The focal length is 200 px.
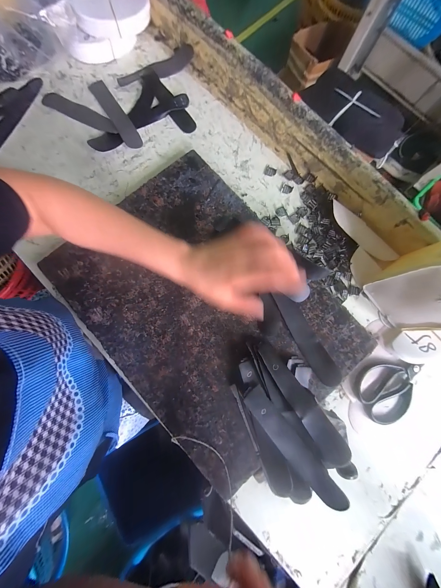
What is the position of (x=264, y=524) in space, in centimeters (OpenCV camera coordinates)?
(7.0, 37.1, 32.2)

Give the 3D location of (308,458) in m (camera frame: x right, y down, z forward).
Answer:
(0.125, 0.235, 0.285)

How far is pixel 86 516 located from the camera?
35.63 inches

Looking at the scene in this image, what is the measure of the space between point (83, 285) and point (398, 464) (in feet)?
2.051

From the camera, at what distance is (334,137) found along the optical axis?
34.5 cm

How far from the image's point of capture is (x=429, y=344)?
351mm

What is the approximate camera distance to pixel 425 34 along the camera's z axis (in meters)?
1.025

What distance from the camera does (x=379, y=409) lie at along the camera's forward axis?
1.157 feet

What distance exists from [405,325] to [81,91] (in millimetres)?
810

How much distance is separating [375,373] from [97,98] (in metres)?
0.790

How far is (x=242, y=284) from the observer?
0.260m

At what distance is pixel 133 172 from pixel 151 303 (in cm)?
28.0

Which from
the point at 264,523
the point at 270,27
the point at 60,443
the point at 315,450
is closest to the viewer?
the point at 60,443

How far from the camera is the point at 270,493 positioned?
13.50 inches

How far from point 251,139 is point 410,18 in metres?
1.482

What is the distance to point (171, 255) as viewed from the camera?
10.78 inches

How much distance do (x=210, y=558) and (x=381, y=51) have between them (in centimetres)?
219.0

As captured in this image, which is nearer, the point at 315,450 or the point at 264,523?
the point at 315,450

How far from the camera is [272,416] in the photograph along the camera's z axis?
0.297m

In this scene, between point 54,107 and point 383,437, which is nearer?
point 383,437

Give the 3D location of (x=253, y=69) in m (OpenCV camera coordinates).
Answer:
(0.060, -0.414, 0.368)

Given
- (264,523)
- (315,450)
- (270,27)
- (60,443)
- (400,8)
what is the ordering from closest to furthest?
1. (60,443)
2. (315,450)
3. (264,523)
4. (400,8)
5. (270,27)
